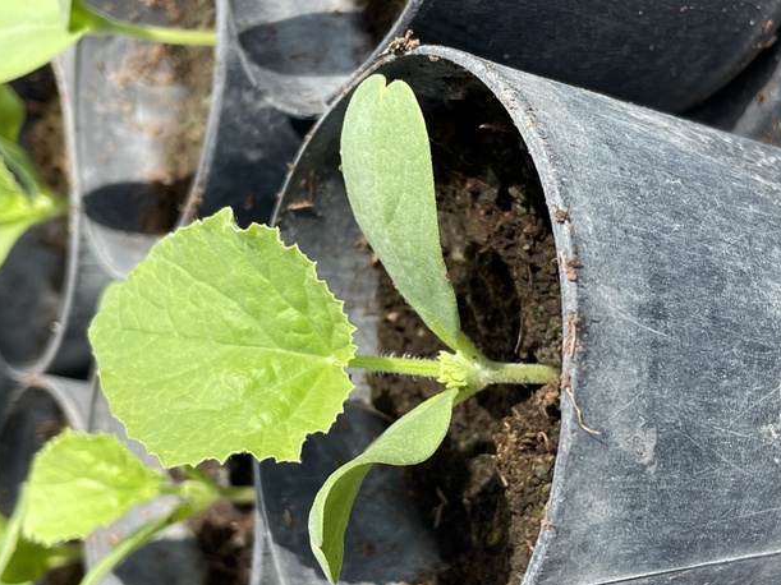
Length of the green leaf at (x=398, y=197) in centimeters? Return JSON.
=> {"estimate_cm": 3.5}
Report the depth value at the green leaf at (x=398, y=197). [centimeters] Return JSON.
=> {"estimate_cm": 16.9}
